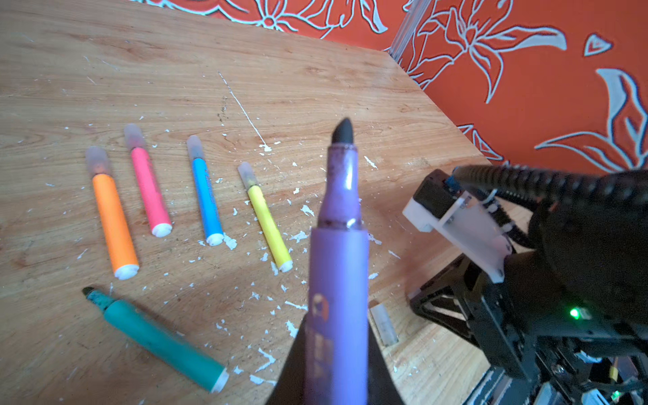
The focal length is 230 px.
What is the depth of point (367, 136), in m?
0.436
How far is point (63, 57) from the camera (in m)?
0.287
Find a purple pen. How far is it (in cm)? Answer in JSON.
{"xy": [339, 267], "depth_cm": 5.0}
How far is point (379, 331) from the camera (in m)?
0.233
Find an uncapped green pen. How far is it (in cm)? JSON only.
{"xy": [161, 341], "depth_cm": 16.4}
